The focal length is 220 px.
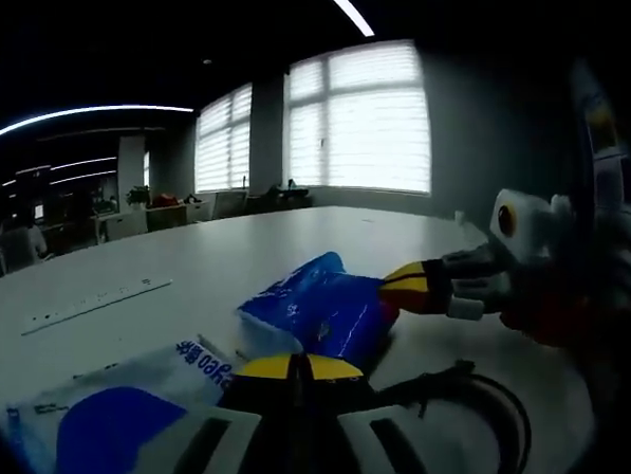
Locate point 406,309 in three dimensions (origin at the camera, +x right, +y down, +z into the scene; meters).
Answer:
(0.081, 0.063, 0.179)

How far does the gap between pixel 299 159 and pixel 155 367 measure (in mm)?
2669

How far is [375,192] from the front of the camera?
2123 millimetres

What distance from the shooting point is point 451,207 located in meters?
1.736

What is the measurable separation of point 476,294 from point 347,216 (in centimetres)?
103.1

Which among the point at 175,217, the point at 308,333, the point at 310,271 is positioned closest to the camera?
the point at 308,333

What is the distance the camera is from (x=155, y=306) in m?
0.223

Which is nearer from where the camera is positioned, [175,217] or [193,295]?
[193,295]

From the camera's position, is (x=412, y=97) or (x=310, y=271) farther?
(x=412, y=97)

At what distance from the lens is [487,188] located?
1.495 meters

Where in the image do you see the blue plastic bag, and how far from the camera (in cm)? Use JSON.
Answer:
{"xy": [325, 304], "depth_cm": 16.0}

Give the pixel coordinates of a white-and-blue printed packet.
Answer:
(118, 406)

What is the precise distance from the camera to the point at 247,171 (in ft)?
9.978

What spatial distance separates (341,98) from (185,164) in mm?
3521

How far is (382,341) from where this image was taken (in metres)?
0.188

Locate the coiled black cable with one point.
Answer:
(486, 402)

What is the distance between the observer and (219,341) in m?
0.179

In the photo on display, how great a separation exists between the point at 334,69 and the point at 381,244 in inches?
99.15

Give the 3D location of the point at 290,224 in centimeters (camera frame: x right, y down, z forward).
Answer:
(-9.8, -4.7, 86.8)

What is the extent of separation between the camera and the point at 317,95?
2284 millimetres

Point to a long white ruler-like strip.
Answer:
(95,305)
